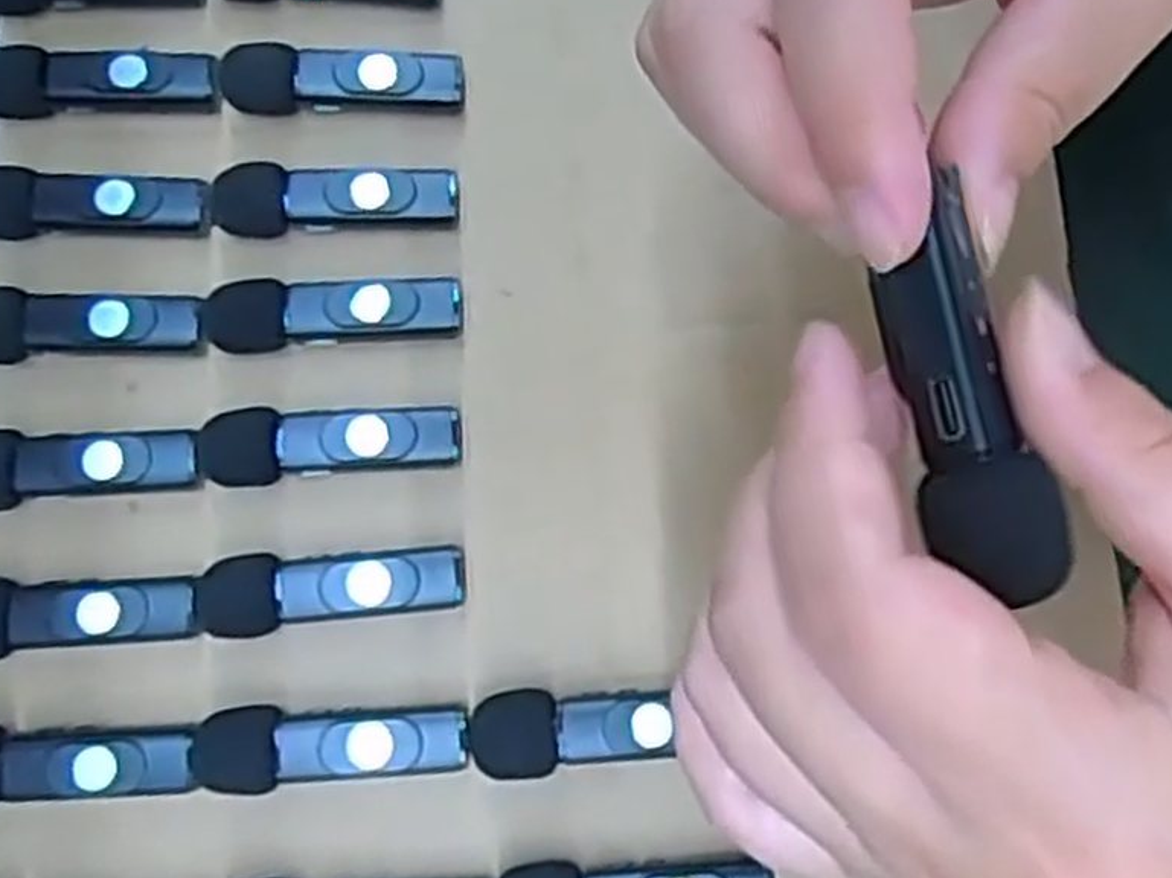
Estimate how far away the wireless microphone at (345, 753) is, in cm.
29.0
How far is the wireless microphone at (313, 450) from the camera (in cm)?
30.8
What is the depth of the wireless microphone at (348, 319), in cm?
31.5
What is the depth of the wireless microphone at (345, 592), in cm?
29.9
